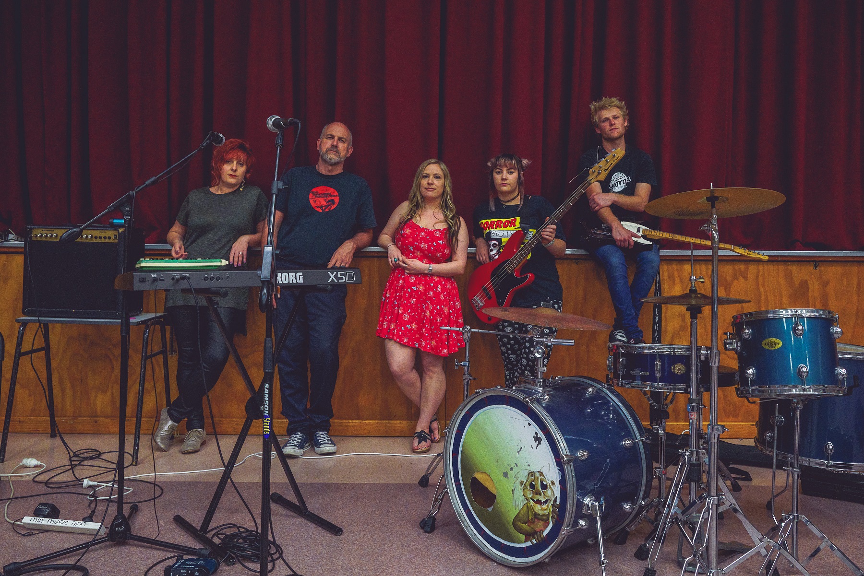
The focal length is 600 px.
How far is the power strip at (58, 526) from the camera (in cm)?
209.0
